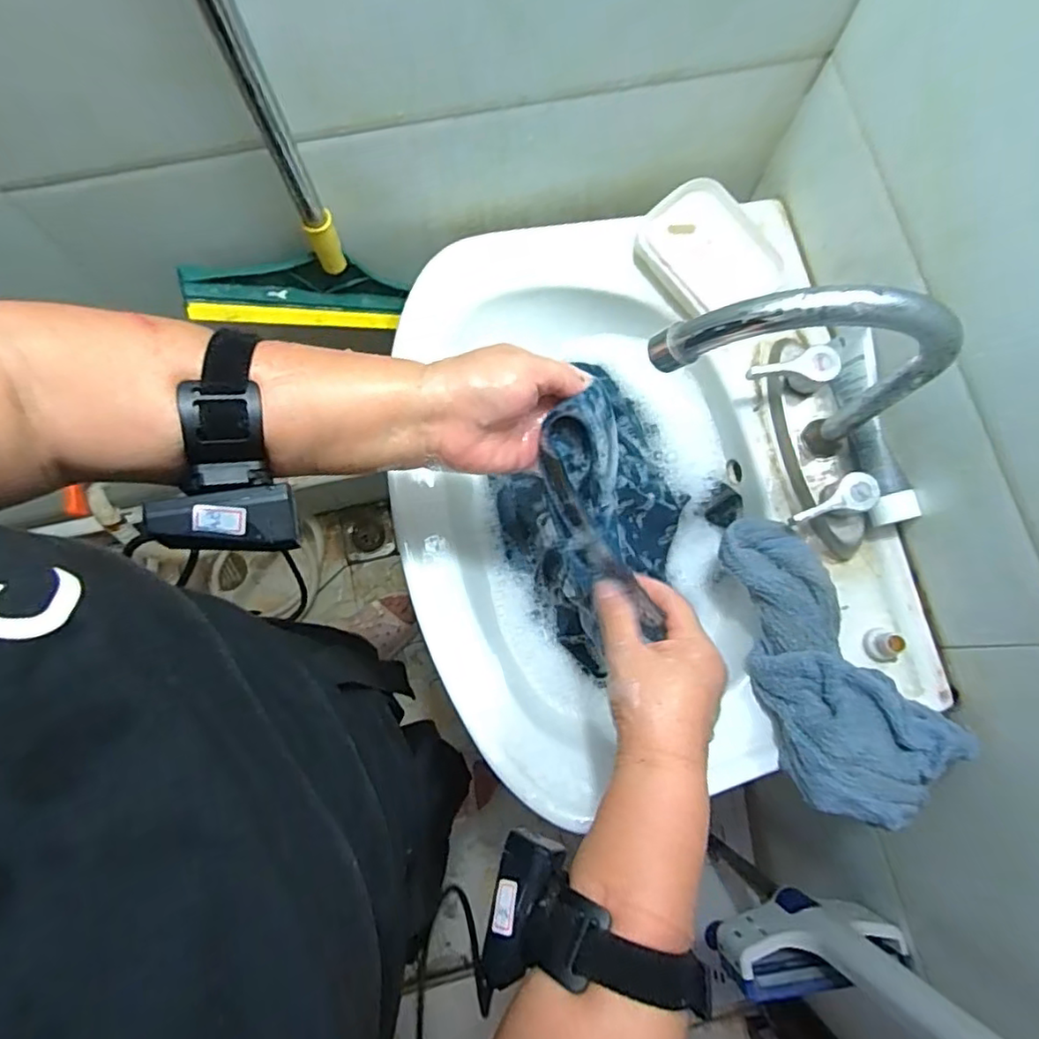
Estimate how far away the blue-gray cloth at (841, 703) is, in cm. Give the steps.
Edge pixels: (718, 553), (926, 797)
Physical size ≈ 23.2 cm
Size in the image = √((926 - 718)² + (797 - 553)²) = 321 px
Focal length ≈ 610 px
Distance from the camera = focal length · physical size / size in the image = 610 · 23.2 / 321 = 44.1 cm
